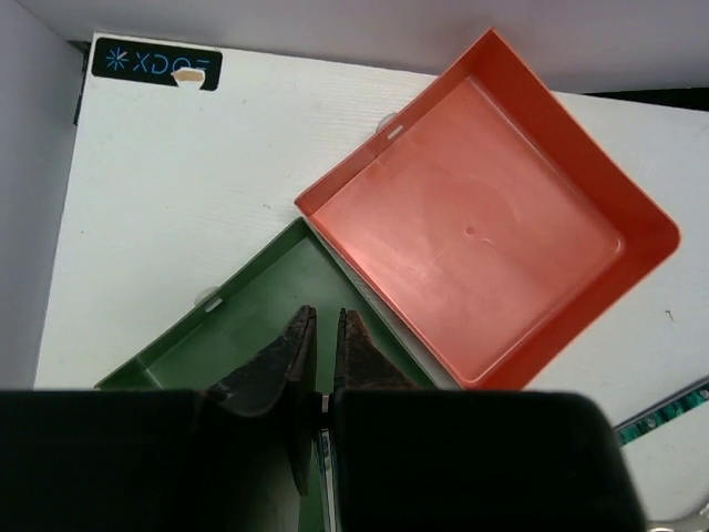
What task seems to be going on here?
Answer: The gripper seems to be reaching over the green tray, perhaps to handle it or put something in it.
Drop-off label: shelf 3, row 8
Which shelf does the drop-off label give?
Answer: The drop-off label gives shelf 3.
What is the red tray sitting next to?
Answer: The red tray is next to the green tray on a white surface.
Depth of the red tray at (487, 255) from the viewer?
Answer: 35.0 centimeters, roughly.
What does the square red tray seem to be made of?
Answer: Smooth plastic
